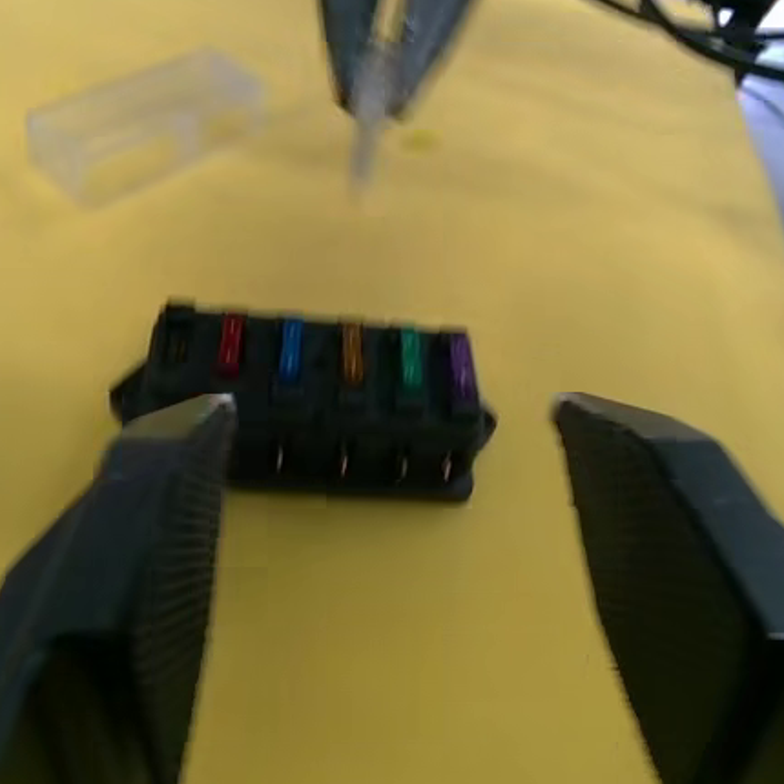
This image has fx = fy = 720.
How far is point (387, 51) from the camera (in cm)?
9.5
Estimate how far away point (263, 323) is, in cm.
20.1
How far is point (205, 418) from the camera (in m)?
0.083
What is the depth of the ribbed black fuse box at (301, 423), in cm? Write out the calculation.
Real size ≈ 4.7 cm
Endpoints: (295, 489), (311, 320)
Apparent size = √((311 - 295)² + (489 - 320)²) = 170 px
Distance = focal length · real size / apparent size = 720 · 4.7 / 170 = 19.9 cm
